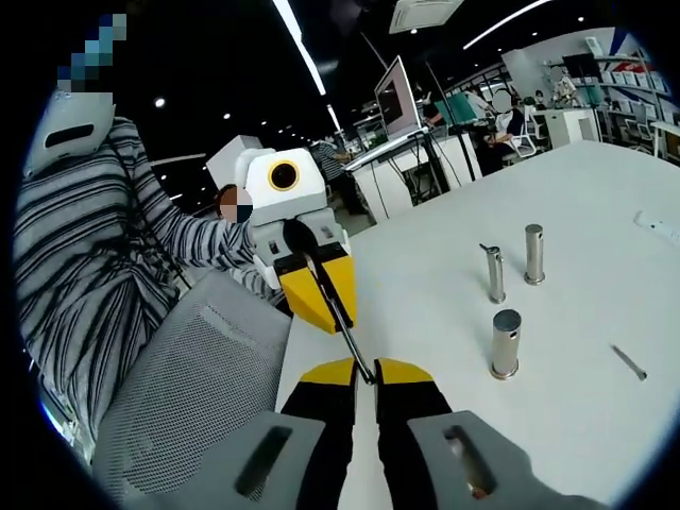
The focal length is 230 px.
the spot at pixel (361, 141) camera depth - 412.2 cm
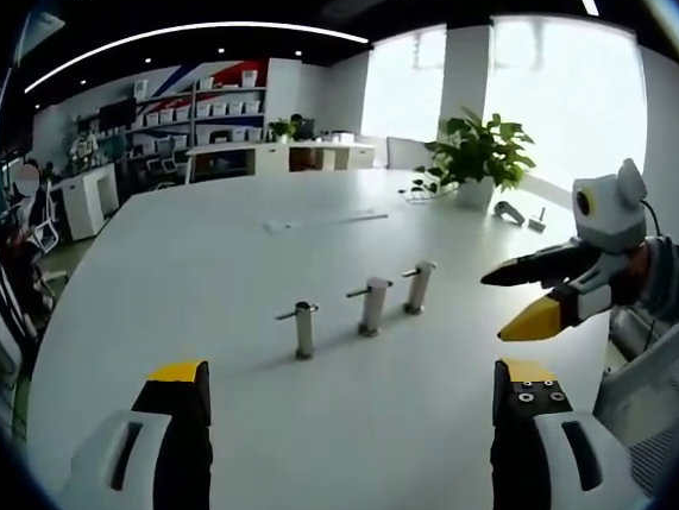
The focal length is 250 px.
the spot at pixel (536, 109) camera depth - 160.0 cm
